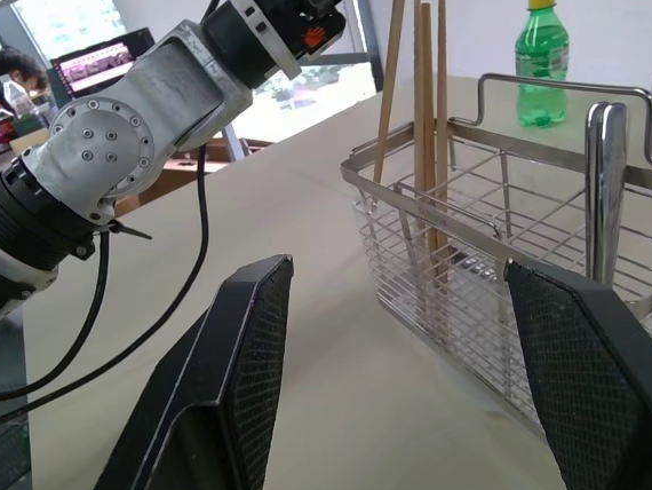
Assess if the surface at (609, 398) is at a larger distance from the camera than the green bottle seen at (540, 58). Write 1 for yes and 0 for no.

0

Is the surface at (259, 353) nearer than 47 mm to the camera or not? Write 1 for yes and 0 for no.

0

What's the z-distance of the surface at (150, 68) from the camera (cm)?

Around 24.2 cm.

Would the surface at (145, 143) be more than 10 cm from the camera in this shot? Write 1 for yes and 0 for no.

1

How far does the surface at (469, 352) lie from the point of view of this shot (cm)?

I'd estimate 32.0 cm.

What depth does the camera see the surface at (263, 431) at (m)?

It's about 0.071 m away.

